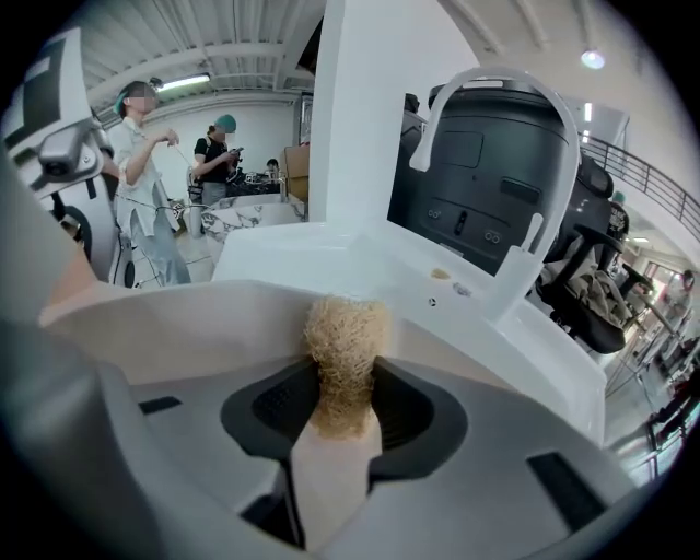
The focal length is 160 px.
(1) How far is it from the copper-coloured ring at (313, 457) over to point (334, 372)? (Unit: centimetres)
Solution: no copper-coloured ring in view
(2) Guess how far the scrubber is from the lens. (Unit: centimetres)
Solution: 8.9
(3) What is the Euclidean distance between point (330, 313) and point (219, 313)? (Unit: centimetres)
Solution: 6.9
